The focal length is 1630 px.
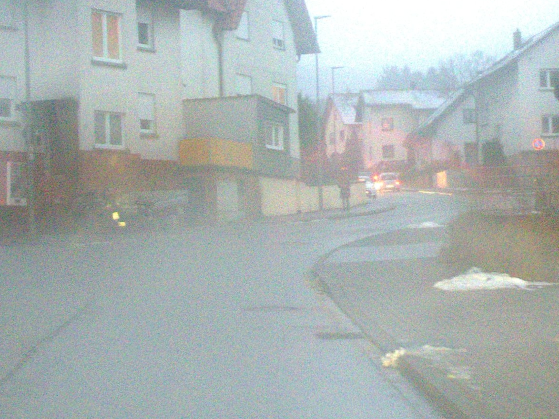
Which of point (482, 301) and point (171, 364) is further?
point (482, 301)

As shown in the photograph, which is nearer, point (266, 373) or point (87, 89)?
point (266, 373)

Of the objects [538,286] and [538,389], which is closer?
[538,389]

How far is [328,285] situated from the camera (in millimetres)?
24201

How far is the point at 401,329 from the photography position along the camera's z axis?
54.8 ft

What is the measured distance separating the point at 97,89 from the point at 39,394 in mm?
37986

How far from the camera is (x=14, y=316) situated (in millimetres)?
18917

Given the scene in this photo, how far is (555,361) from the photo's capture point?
12.6 meters

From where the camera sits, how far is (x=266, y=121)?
59.7 metres

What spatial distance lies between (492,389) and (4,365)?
4.87 meters

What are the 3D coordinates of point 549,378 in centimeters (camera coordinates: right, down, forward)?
(191, 119, 1155)

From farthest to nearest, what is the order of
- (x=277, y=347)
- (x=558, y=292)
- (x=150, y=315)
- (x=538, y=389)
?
(x=558, y=292)
(x=150, y=315)
(x=277, y=347)
(x=538, y=389)

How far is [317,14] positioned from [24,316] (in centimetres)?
5597

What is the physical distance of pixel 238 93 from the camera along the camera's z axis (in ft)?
220

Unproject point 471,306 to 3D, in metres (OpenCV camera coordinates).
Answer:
(2.23, 1.13, 19.02)

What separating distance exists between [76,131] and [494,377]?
38.5 metres

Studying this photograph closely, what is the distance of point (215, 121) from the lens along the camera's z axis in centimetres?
6031

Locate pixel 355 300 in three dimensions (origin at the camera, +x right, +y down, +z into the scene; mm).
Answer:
(987, 1180, 21191)

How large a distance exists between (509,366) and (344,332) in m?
4.37

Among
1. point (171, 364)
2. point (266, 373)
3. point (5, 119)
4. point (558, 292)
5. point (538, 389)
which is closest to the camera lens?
point (538, 389)

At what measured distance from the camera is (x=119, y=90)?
50.1 m

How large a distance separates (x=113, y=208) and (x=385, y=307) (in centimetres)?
2660

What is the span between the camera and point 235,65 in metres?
67.3
